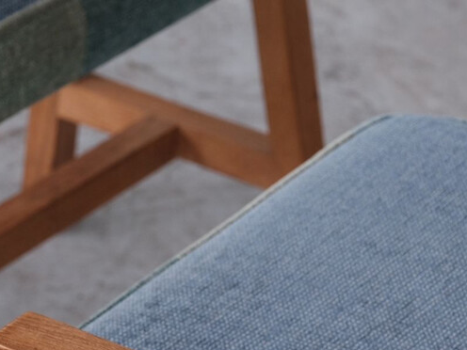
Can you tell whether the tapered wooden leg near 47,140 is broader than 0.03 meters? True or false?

True.

